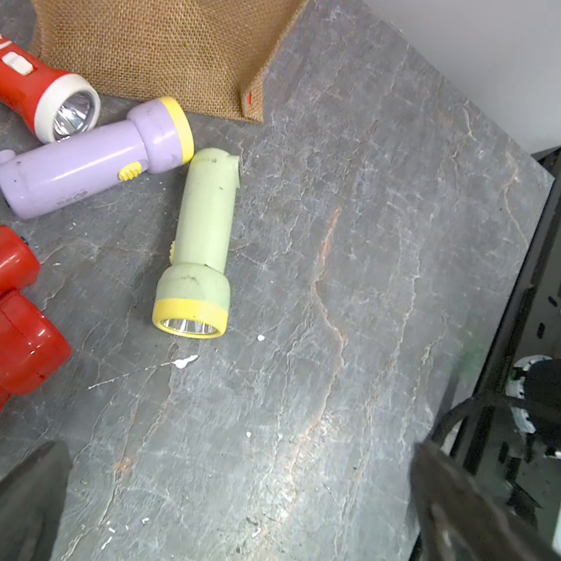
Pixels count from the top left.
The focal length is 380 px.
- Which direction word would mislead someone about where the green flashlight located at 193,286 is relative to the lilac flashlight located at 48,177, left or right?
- Left.
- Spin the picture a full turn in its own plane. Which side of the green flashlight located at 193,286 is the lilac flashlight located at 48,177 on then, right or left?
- Left.
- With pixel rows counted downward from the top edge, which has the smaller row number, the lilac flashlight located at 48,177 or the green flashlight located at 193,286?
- The lilac flashlight.
